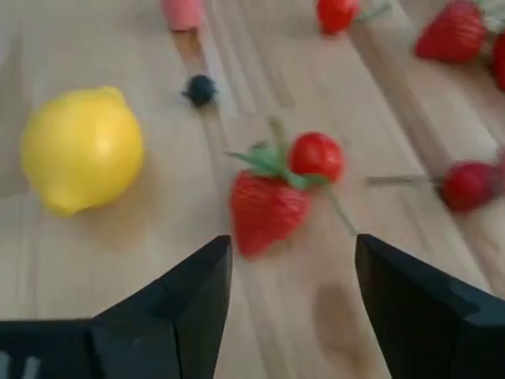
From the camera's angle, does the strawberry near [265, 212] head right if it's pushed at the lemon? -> no
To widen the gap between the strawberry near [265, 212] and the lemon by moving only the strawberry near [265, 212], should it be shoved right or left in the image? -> right
